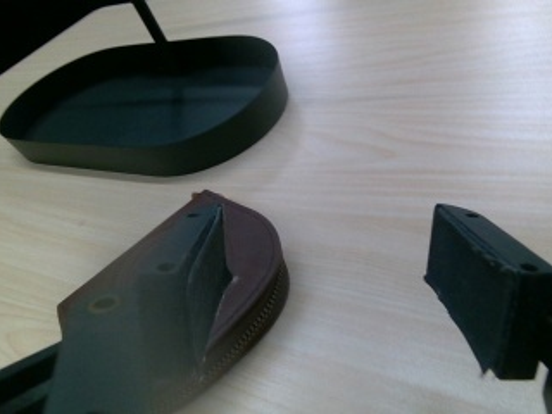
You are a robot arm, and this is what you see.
Input: Is pixel (x=461, y=294) less than 4.8 cm from the camera?
Output: no
Input: How far away does pixel (x=47, y=282) sit from the point where this was shot, in centimeters? Roughly is fine.
Output: 24 cm
Input: Of pixel (x=518, y=147) and pixel (x=161, y=294), which lies nearer to the camera?
Output: pixel (x=161, y=294)
Input: What's the distance to pixel (x=142, y=176) from the camera position, in centimeters? Roughly is fine.
Output: 29 cm
Input: is the camera less than 14 cm away from pixel (x=352, y=90)
Output: no
